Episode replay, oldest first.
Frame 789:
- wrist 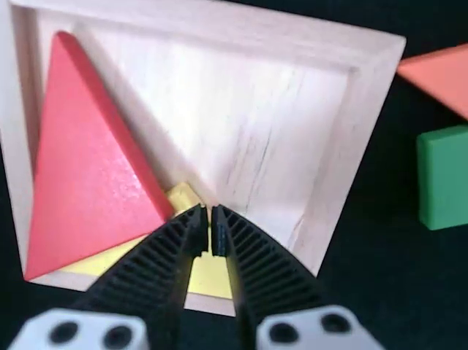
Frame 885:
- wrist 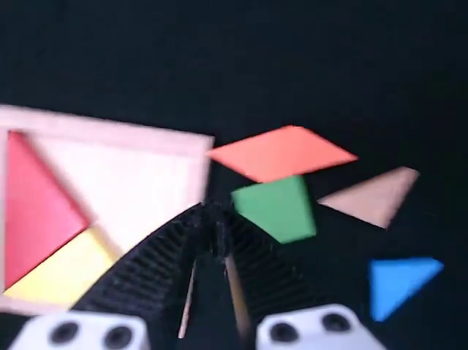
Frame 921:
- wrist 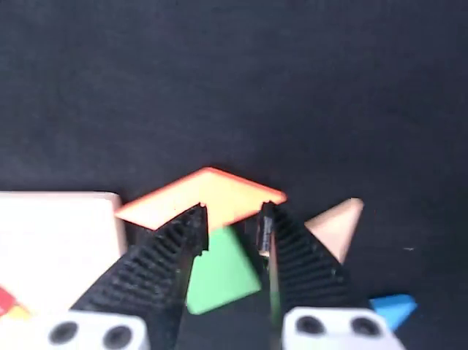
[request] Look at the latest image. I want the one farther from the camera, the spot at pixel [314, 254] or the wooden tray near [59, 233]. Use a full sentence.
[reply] Looking at the spot at pixel [314, 254] and the wooden tray near [59, 233], the one further back is the wooden tray near [59, 233].
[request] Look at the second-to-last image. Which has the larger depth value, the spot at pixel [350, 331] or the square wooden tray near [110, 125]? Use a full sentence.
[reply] Of the spot at pixel [350, 331] and the square wooden tray near [110, 125], the one with the larger depth is the square wooden tray near [110, 125].
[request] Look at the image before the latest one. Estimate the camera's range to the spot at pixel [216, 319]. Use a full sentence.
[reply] The spot at pixel [216, 319] has a depth from the camera of 198 mm.
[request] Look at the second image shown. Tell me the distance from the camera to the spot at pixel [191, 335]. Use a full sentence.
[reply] The z-distance from the camera to the spot at pixel [191, 335] is 199 mm.
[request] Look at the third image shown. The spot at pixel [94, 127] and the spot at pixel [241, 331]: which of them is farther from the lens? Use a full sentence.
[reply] Of the spot at pixel [94, 127] and the spot at pixel [241, 331], the camera is farther from the spot at pixel [241, 331].
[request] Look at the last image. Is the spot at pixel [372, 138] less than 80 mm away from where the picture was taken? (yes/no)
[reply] no
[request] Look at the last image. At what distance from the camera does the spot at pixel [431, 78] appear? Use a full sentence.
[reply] As far as I can tell, the spot at pixel [431, 78] is 135 mm from the camera.
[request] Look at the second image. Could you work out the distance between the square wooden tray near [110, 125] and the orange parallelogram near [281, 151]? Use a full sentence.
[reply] Going straight from the square wooden tray near [110, 125] to the orange parallelogram near [281, 151] covers 95 mm.
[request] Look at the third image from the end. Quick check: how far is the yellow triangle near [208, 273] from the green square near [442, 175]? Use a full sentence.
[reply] The segment joining the yellow triangle near [208, 273] and the green square near [442, 175] has a length of 100 mm.
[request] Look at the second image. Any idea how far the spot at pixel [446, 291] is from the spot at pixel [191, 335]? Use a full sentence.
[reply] The estimated distance from the spot at pixel [191, 335] to the spot at pixel [446, 291] is 150 mm.
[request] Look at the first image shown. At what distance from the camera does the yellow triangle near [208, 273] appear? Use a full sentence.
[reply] The estimated depth of the yellow triangle near [208, 273] from the camera is 145 mm.
